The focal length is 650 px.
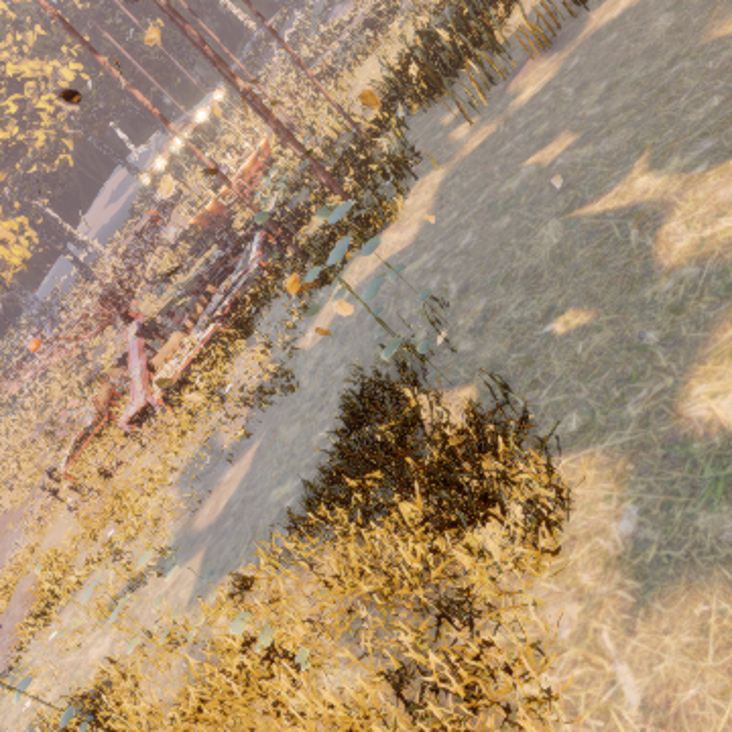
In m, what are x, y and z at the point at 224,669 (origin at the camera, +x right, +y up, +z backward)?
(-1.62, -3.52, -7.24)

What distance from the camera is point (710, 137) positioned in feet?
26.3

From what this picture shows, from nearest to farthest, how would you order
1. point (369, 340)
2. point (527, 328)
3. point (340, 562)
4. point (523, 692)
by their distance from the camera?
1. point (523, 692)
2. point (340, 562)
3. point (527, 328)
4. point (369, 340)

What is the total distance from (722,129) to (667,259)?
84.3 inches

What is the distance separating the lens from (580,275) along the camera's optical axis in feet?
26.5

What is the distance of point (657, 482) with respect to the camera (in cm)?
524

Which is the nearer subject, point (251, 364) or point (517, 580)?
point (517, 580)

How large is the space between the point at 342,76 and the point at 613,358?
3540 centimetres

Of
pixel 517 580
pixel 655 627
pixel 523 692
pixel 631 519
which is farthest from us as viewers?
pixel 517 580

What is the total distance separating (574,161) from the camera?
10.3 meters

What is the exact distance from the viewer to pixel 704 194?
290 inches

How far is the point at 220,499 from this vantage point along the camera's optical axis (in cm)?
1287

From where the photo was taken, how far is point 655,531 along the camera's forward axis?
195 inches

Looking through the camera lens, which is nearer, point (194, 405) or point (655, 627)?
point (655, 627)

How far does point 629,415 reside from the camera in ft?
19.6

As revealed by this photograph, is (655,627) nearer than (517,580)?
Yes

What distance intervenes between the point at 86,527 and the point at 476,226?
14.6m

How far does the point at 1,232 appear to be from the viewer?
774 cm

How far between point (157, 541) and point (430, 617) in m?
9.39

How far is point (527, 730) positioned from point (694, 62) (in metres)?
9.34

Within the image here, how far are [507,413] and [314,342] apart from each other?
753 centimetres

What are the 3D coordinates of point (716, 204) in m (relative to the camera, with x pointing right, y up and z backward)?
(3.80, 1.71, -7.10)

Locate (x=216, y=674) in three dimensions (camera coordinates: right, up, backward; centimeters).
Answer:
(-184, -383, -777)
